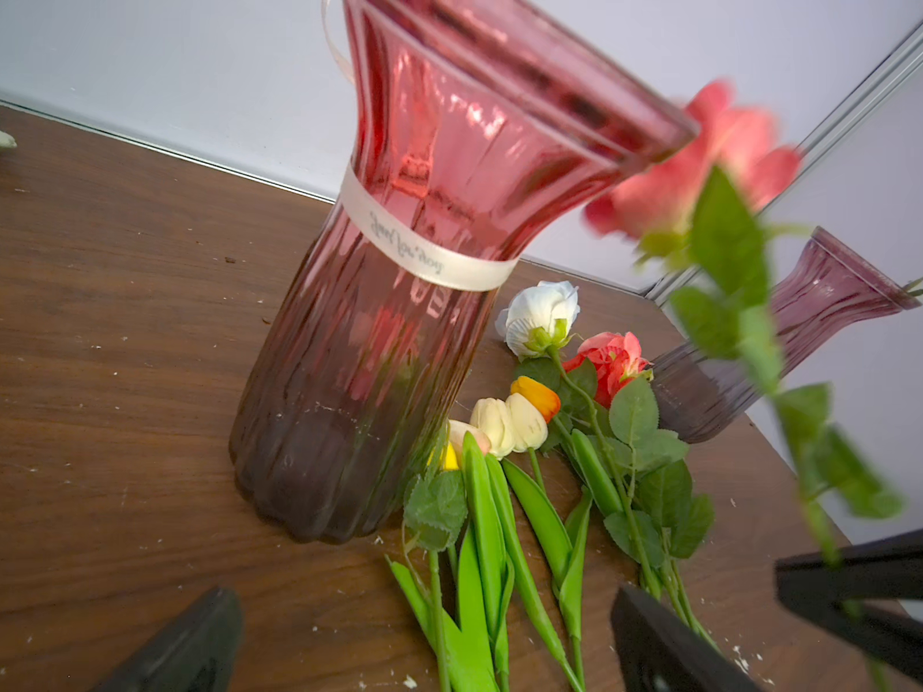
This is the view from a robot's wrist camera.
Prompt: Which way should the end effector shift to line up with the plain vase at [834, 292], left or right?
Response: Right

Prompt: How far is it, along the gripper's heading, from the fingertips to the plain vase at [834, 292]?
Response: 268 millimeters

